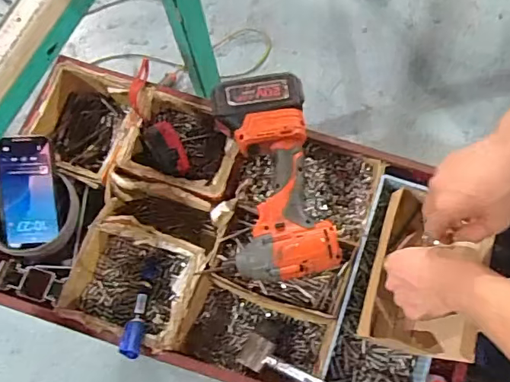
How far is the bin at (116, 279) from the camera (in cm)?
63.1
